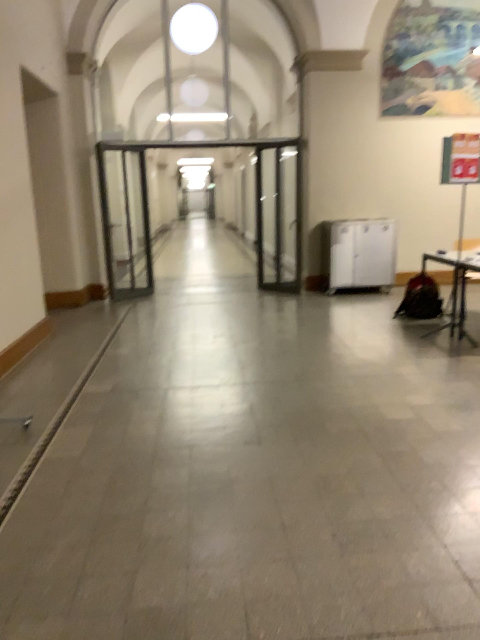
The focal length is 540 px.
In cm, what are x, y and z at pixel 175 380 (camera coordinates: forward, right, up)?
(413, -49, -52)

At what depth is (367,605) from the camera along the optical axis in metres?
1.82

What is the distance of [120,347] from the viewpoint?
4984mm

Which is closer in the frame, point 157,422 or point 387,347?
point 157,422

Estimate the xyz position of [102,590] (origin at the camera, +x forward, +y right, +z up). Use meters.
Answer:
(1.93, -0.49, -1.00)

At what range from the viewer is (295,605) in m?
1.83

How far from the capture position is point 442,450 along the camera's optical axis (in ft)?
9.48

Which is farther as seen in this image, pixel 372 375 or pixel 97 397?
pixel 372 375

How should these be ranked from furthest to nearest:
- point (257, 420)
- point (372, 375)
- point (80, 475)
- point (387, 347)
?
point (387, 347) → point (372, 375) → point (257, 420) → point (80, 475)

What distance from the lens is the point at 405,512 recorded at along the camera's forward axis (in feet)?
7.66

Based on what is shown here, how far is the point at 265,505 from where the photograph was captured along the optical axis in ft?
7.96

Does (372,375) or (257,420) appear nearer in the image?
(257,420)

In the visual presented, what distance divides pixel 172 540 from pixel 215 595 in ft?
1.20

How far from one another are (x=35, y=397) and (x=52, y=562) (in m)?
1.95

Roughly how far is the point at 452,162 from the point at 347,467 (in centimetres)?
319

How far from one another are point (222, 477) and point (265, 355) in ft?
6.79

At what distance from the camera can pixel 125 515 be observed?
93.7 inches

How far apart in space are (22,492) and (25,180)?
3.13 metres

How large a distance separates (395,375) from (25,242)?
3.35 metres

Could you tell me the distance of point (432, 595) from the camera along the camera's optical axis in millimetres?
1854

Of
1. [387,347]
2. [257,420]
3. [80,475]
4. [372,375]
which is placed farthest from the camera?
[387,347]

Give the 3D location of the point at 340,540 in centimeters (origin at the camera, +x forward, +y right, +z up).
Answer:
(216, 41, -92)

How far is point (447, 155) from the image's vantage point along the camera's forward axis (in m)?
4.71
